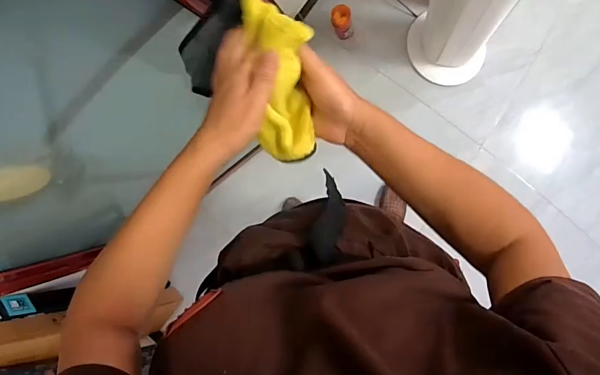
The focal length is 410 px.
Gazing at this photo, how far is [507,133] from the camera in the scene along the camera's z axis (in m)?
1.294

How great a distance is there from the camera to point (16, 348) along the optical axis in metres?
0.884

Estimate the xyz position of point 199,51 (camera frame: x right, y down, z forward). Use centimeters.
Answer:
(-12.5, -16.7, 48.1)

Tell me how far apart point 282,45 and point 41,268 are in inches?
40.58

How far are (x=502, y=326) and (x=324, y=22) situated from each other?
4.512ft

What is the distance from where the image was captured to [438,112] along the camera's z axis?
4.503 ft

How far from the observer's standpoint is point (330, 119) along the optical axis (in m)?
0.433

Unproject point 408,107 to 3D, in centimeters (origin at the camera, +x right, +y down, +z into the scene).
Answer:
(39.0, -27.8, 141.6)

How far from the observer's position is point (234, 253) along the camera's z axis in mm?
457

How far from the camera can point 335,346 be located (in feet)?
0.914

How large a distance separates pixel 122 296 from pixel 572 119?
1469 millimetres

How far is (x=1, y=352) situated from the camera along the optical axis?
2.724ft

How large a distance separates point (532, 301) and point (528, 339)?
4.4 centimetres

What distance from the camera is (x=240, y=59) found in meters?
0.401

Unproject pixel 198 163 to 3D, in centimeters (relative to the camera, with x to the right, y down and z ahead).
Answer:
(-9.5, -2.2, 38.1)

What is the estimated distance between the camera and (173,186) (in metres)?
0.379
